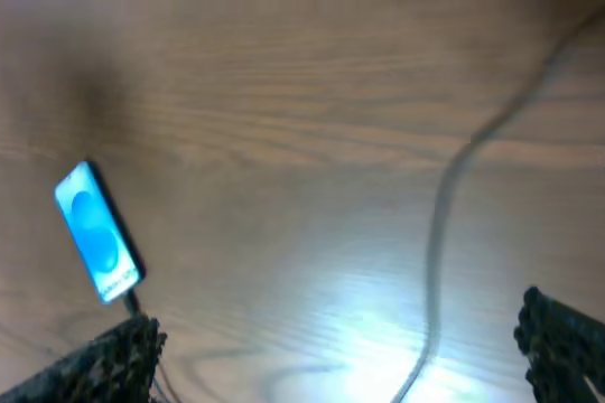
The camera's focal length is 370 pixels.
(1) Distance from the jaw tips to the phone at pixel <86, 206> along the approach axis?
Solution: around 30.5 cm
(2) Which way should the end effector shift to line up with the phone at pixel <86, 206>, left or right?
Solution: left
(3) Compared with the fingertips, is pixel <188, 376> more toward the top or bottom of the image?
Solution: bottom
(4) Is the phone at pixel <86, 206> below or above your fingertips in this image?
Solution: above
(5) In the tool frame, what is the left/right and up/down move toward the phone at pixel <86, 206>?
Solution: left 27.8 cm, then down 11.0 cm
